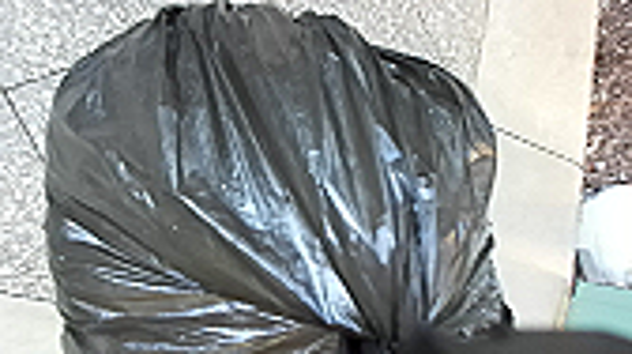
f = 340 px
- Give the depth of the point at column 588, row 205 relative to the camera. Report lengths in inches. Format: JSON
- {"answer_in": 51.1}
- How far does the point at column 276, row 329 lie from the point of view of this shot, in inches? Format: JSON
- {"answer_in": 5.1}
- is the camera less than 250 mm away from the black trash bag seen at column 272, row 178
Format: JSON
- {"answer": true}
